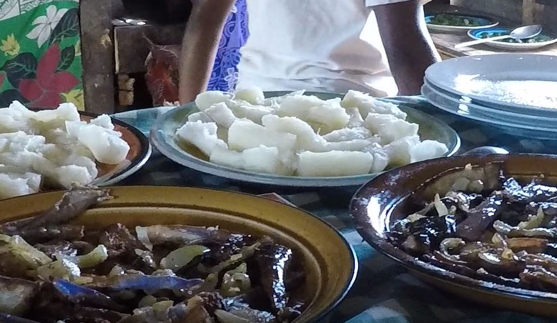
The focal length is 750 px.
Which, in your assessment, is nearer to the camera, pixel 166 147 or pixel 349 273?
pixel 349 273

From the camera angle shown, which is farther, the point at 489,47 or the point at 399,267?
the point at 489,47

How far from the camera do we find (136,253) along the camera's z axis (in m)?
0.77

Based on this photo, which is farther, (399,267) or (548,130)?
(548,130)

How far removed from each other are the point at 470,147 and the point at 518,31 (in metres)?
2.28

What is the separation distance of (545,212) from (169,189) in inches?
17.1

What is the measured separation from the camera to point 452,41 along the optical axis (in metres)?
3.33

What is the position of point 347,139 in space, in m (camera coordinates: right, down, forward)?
(0.10, -0.03, 1.10)

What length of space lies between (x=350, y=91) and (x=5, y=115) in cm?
56

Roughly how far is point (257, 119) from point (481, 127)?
418 mm

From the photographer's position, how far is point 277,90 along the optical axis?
6.41 ft

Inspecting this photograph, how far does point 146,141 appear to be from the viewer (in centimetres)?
113

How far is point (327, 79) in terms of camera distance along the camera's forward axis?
6.20ft

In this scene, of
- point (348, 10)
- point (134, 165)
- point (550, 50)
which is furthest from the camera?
point (550, 50)

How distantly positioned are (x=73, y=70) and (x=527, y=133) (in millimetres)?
1919

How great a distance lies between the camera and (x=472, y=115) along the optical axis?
128 cm

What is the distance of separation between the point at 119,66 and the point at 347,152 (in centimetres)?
211

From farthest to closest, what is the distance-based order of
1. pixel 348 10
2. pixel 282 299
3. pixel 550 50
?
pixel 550 50, pixel 348 10, pixel 282 299

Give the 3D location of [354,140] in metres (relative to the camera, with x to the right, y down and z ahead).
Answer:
(0.11, -0.03, 1.08)

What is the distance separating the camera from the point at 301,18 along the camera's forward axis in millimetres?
1903

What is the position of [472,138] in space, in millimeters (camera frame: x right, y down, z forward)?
(325, -39, 1278)

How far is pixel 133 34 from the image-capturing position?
2.92 metres

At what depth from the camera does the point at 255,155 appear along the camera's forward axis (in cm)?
101
